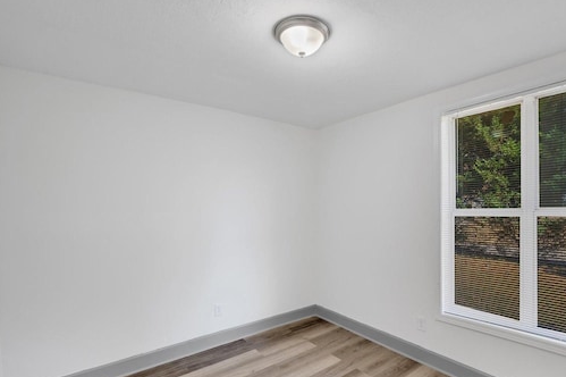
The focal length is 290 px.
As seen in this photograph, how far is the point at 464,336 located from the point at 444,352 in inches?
10.3

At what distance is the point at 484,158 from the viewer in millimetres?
2346

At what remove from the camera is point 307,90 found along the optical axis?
8.73ft

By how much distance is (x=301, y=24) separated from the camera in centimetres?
166

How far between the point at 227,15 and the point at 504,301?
9.24ft

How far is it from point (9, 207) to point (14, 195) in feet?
0.28

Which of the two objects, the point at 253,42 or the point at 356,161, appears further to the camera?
the point at 356,161

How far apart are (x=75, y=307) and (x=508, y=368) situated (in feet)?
11.3

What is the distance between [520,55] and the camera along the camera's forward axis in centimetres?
196

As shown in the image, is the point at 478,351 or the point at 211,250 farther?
the point at 211,250

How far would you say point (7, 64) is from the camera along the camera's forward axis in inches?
88.5

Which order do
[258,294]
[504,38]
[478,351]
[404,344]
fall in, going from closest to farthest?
[504,38], [478,351], [404,344], [258,294]

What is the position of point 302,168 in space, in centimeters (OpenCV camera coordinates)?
(27, -25, 388)

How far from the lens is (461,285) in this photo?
243 centimetres

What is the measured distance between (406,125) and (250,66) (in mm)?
1622

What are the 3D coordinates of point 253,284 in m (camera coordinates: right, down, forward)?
(-0.34, 1.14, 3.34)

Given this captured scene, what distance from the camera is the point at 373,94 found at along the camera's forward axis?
2725 mm

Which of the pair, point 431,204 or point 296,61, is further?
point 431,204

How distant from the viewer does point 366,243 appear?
3.19 metres

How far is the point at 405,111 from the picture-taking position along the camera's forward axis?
113 inches

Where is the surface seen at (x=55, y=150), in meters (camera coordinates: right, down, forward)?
(-1.77, -0.28, 2.39)

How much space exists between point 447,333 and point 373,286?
0.85 meters

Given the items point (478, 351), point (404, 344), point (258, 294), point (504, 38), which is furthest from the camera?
point (258, 294)
